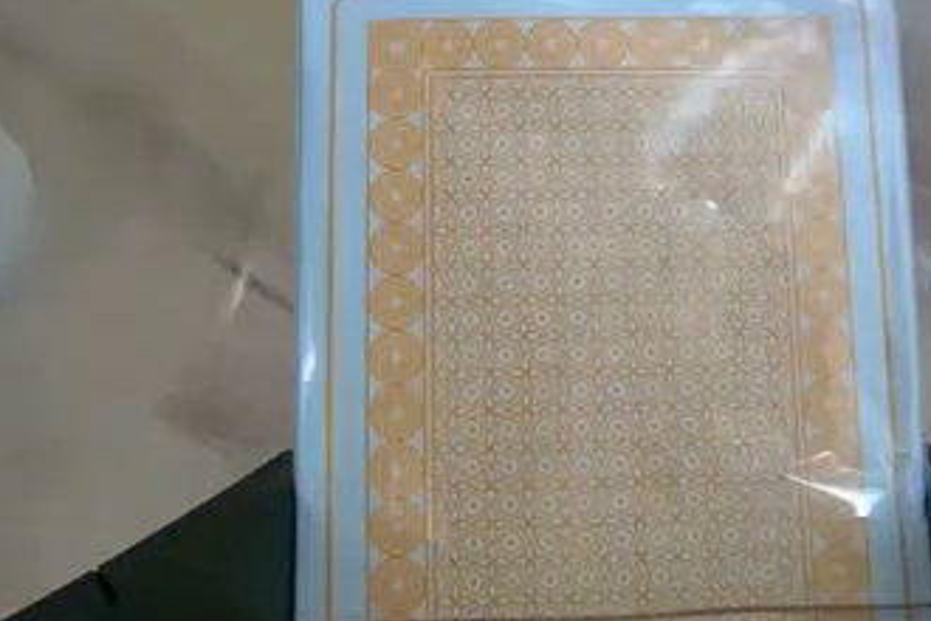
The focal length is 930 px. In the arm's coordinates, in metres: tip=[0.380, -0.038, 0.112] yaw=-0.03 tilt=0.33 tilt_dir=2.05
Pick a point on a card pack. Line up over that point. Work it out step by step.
Card pack: pixel (607, 362)
Spot straight below the gripper: (627, 498)
Offset right in the picture ≈ -0.001 m
Offset up in the picture ≈ 0.018 m
Picture right, in the arm's axes = (cos(yaw), sin(yaw)) = (cos(-0.03), sin(-0.03)) = (1.000, -0.030)
Picture up, in the arm's axes = (-sin(yaw), cos(yaw)) = (0.030, 1.000)
Move = offset right · picture right + offset up · picture up = -0.001 · (1.000, -0.030) + 0.018 · (0.030, 1.000) = (0.000, 0.018) m
Target = tip + move = (0.380, -0.038) + (0.000, 0.018) = (0.380, -0.020) m
Length of the move = √(0.000² + 0.018²) = 0.018 m
Lined up already (within 0.02 m)? 0.018 < 0.02, so yes
